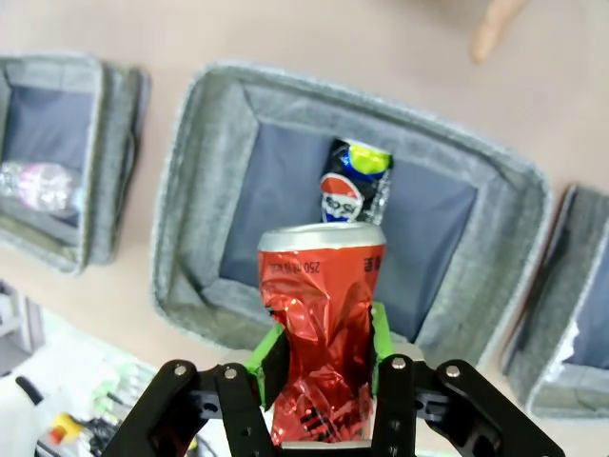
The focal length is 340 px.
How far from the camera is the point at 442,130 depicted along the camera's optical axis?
218mm

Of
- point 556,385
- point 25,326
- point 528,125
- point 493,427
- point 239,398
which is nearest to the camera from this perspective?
point 493,427

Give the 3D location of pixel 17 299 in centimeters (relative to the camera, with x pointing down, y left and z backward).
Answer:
(37.4, 169.7, -153.9)

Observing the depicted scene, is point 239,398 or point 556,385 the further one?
point 556,385

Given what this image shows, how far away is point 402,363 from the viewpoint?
0.361 feet

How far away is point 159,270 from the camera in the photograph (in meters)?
0.28

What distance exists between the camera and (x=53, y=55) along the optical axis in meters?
0.23

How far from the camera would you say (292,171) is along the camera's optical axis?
1.014 ft

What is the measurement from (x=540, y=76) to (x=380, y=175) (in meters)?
0.20

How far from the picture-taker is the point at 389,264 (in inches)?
12.41

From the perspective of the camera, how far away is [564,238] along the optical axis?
10.60 inches

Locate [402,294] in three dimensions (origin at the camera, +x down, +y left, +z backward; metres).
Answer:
(0.055, -0.092, -0.320)

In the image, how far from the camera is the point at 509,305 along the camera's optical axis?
231 mm

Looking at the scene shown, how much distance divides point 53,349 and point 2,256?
0.20 meters

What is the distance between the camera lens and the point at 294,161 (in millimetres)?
307

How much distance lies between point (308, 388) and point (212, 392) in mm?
47

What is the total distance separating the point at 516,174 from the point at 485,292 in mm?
105

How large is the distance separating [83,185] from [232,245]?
155 millimetres

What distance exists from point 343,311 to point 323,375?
0.03m

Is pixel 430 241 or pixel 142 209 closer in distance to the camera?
pixel 430 241

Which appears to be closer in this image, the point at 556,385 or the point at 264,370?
the point at 264,370

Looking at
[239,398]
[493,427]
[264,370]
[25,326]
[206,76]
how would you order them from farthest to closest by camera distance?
[25,326] → [206,76] → [264,370] → [239,398] → [493,427]

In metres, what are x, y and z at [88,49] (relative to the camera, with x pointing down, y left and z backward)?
(-0.220, 0.253, -0.312)
